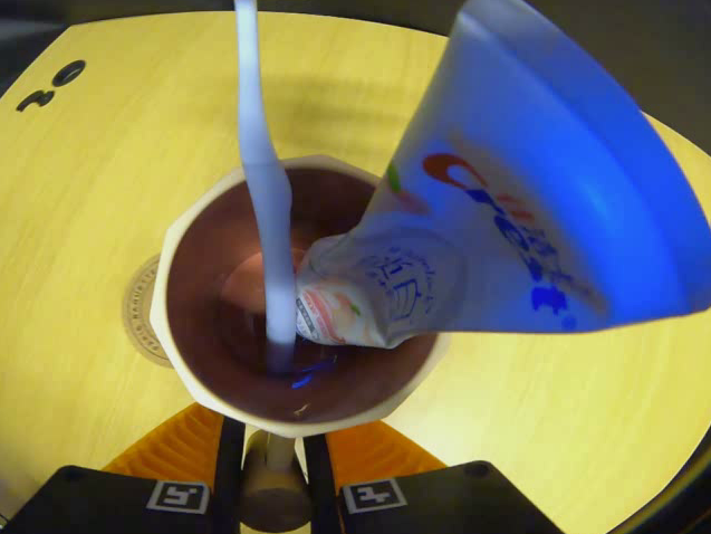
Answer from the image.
Operator: camera to the desk at 44,244 distance pls
Robot: 22.4cm
Operator: For the log: distance between the spot at 104,43 and the desk at 44,244?
Robot: 32.8cm
Operator: Compute the depth of the spot at 20,174 in camera coordinates.
Robot: 23.8cm
